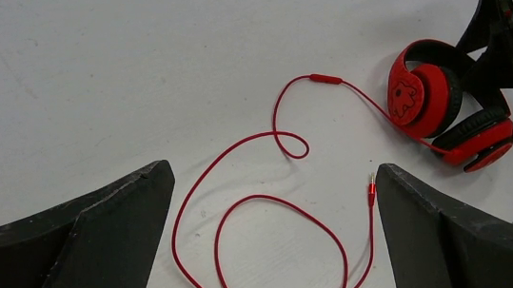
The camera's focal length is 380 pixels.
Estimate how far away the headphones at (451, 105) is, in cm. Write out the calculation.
Physical size ≈ 16.3 cm
Edge pixels: (395, 62), (508, 148)
Size in the image = √((508 − 395)² + (148 − 62)²) = 142 px
Depth = focal length × physical size ÷ size in the image = 380 × 16.3 ÷ 142 = 43.6 cm
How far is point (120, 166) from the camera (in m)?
0.34
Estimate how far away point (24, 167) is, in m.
0.32
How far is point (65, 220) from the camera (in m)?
0.09
